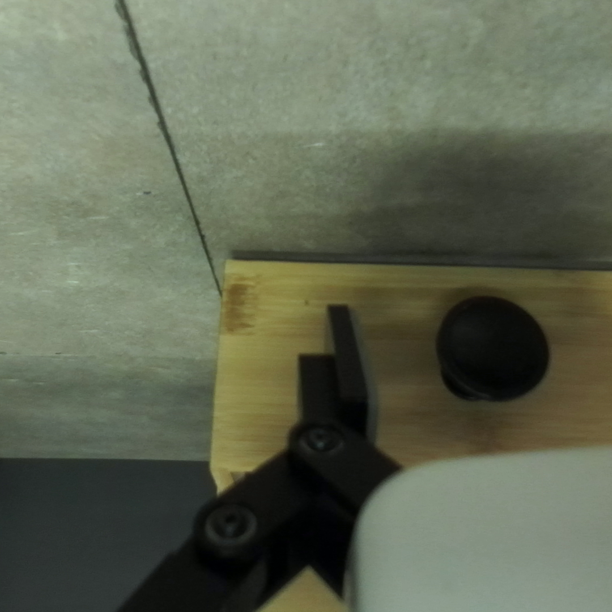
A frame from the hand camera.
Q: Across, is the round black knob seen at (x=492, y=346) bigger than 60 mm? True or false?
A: False
